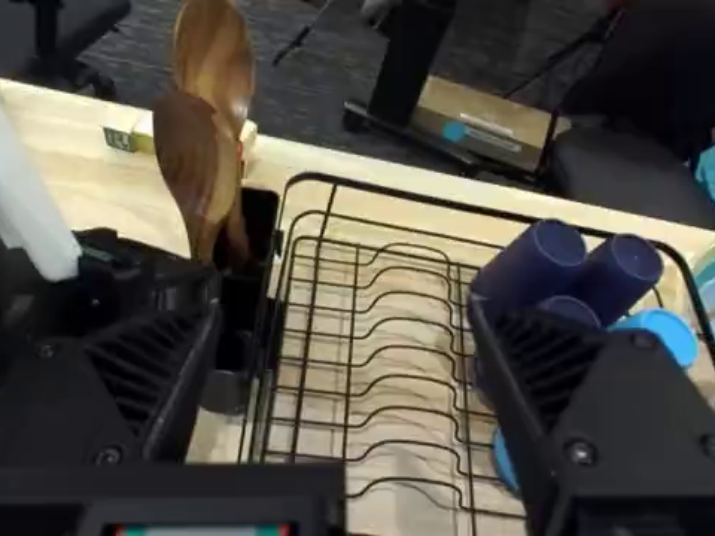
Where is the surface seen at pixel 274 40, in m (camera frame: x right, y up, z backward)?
(-0.325, 0.891, -2.111)

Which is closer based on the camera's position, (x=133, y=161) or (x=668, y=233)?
(x=133, y=161)

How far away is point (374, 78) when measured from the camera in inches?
83.64

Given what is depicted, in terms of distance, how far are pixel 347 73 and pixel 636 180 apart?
1149 millimetres

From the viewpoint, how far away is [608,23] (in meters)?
1.976

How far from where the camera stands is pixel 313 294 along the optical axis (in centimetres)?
53.6

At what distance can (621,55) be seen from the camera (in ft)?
4.168

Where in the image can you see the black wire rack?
(376, 387)

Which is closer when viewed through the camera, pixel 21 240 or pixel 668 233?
pixel 21 240

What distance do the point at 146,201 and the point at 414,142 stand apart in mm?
1463

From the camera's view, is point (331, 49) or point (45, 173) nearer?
point (45, 173)

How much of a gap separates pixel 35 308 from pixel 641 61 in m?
1.417

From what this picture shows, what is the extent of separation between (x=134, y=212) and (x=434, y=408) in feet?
1.147

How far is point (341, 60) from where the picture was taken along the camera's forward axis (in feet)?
7.011

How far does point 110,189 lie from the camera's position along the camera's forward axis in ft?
1.796

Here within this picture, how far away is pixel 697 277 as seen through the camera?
582 millimetres

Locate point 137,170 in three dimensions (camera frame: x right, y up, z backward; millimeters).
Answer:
(-233, 104, -568)

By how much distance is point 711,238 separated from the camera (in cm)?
71.9
